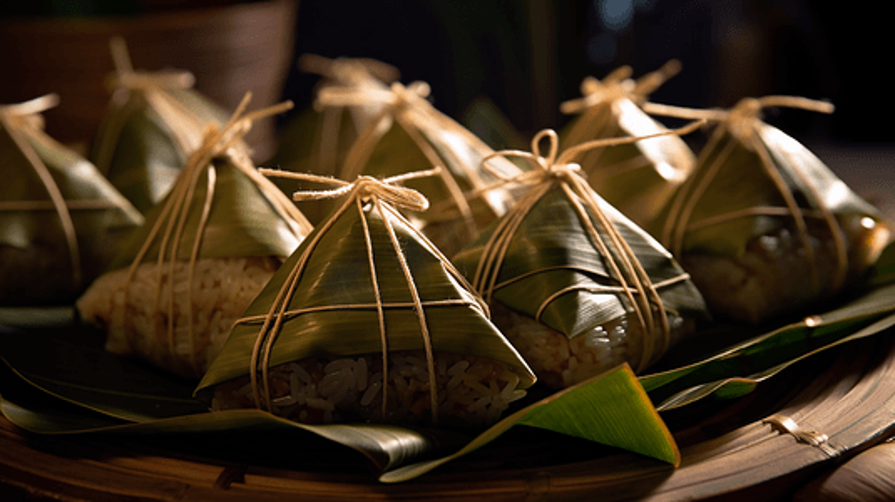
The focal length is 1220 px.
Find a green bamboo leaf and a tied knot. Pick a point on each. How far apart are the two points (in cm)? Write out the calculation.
Green bamboo leaf: pixel (362, 291), depth ≈ 32.9 cm
Tied knot: pixel (362, 188), depth ≈ 34.4 cm
Gap in the image plane ≈ 2.9 cm
Depth gap = 34.4 - 32.9 = 1.5 cm
Straight-line distance = sqrt(gap in the image plane^2 + depth gap^2) = sqrt(2.9^2 + 1.5^2) = 3.3 cm
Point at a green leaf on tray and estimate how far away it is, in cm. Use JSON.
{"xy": [581, 419], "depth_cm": 31.7}
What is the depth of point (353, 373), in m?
0.322
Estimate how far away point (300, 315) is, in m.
0.328
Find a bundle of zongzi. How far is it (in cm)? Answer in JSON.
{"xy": [368, 327], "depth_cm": 32.3}
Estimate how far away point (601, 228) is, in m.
0.375
